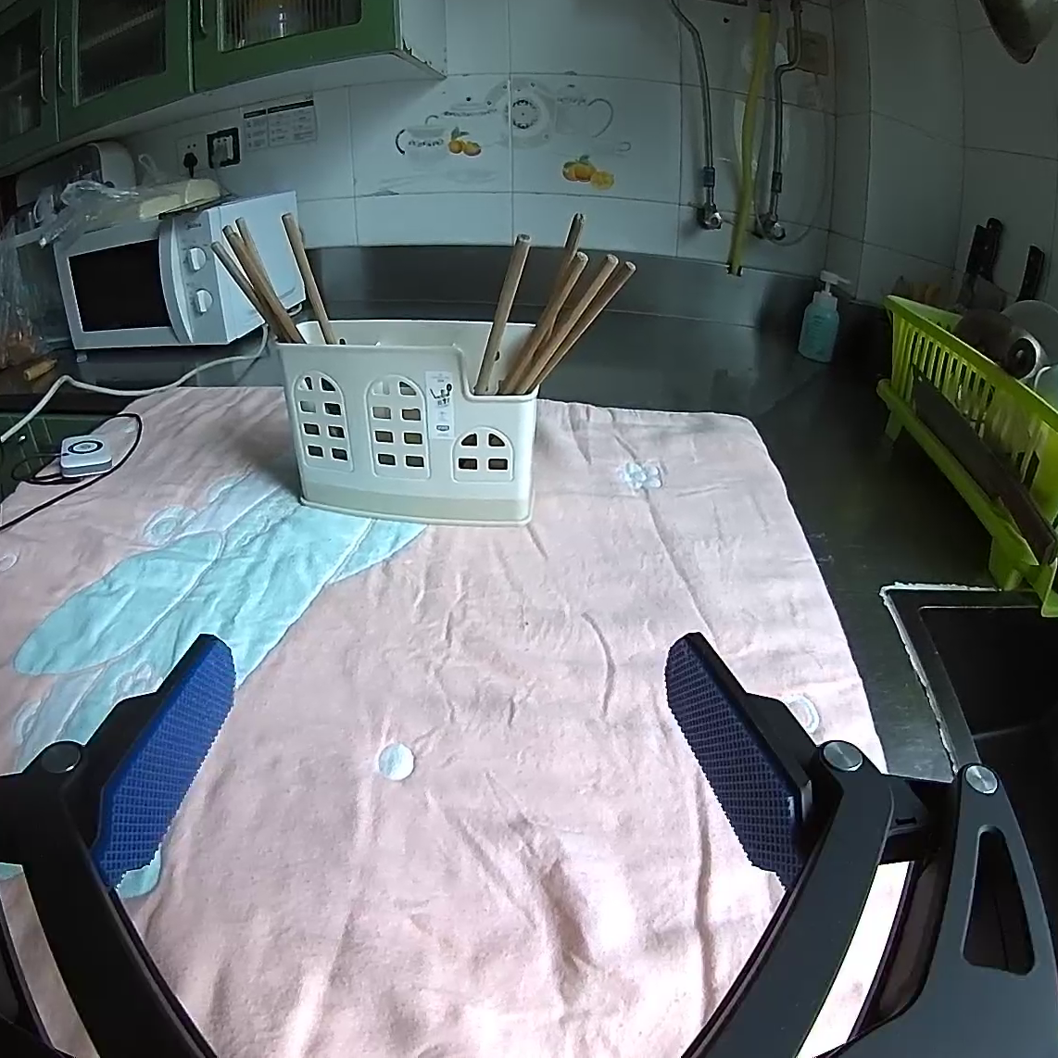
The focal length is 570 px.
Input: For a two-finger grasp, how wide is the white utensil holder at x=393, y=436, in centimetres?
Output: 18.9 cm
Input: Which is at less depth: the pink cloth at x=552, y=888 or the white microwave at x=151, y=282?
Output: the pink cloth
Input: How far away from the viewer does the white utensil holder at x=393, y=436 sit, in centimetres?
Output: 42.0 cm
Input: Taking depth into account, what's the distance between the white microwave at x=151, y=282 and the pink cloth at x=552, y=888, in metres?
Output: 1.041 m
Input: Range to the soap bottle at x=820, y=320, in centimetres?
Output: 82.1 cm
